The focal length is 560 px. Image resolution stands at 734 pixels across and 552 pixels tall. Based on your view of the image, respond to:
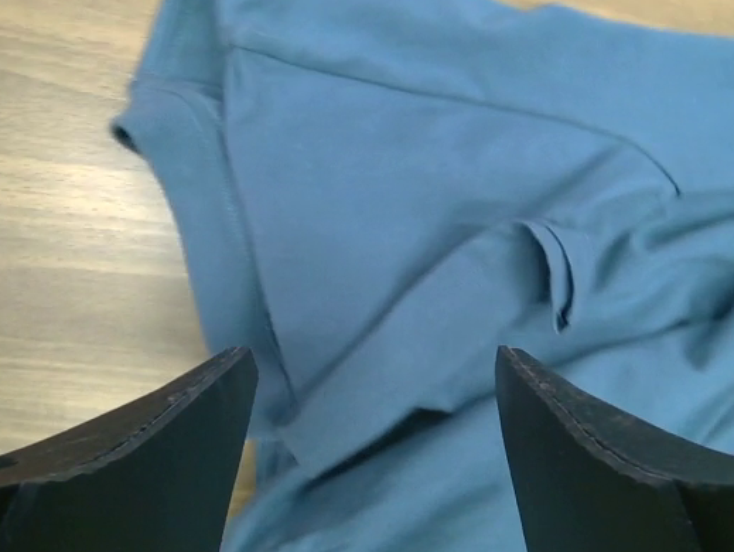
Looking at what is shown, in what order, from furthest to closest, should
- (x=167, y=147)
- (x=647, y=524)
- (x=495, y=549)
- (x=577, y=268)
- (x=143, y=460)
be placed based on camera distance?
1. (x=495, y=549)
2. (x=577, y=268)
3. (x=167, y=147)
4. (x=143, y=460)
5. (x=647, y=524)

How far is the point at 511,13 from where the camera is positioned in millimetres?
264

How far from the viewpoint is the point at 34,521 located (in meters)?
0.062

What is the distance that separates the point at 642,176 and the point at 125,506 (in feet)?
0.888

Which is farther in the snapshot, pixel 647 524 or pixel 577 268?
pixel 577 268

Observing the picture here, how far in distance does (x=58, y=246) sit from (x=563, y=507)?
0.219 meters

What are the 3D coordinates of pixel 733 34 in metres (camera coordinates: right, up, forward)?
(0.196, 0.129, 0.288)

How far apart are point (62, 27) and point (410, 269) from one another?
0.174 m

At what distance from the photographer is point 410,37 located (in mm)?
256

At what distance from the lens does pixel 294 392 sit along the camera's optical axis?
0.204 m

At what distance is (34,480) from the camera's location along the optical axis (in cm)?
6.6

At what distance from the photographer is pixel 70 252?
9.19 inches

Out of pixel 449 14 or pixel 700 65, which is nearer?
pixel 449 14

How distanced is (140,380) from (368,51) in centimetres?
17.6

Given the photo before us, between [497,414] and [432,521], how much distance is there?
0.192ft

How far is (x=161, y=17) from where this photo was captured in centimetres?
23.8

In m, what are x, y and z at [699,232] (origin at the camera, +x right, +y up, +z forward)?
(0.169, 0.022, 0.272)

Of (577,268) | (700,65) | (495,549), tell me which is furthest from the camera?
(700,65)

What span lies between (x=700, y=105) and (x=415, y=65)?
6.09 inches

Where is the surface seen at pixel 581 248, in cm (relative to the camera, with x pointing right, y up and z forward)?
(9.5, 1.2, 24.1)

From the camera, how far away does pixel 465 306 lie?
9.38 inches

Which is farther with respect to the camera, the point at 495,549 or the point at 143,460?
the point at 495,549

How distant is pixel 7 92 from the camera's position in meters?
0.228
